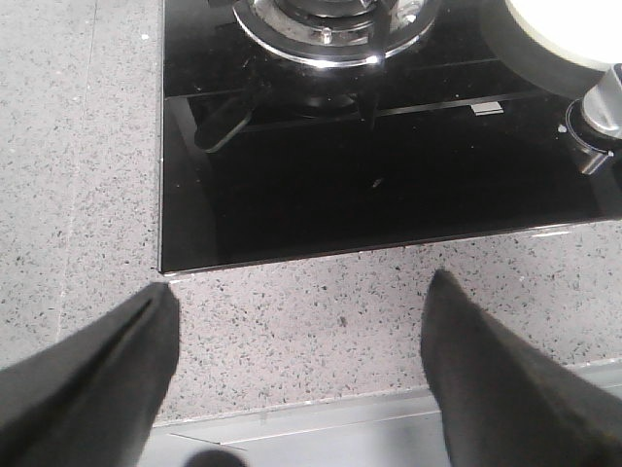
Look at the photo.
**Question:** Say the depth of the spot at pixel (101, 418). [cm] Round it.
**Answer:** About 8 centimeters from the camera.

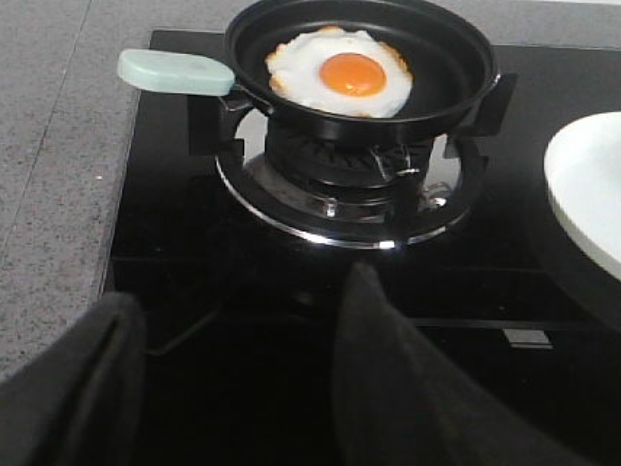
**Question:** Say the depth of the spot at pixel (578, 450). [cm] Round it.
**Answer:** About 35 centimeters from the camera.

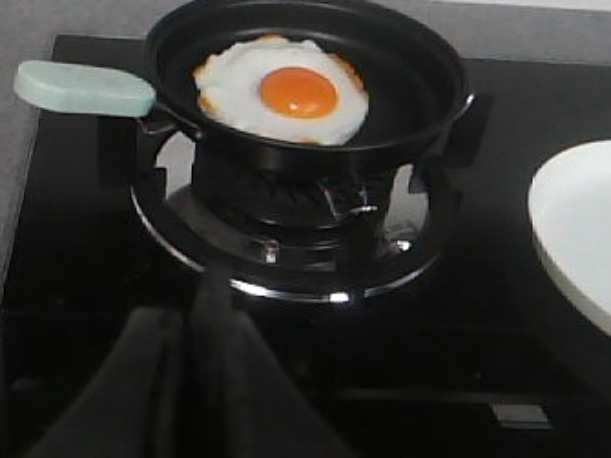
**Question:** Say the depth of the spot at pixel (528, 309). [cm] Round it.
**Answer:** About 46 centimeters from the camera.

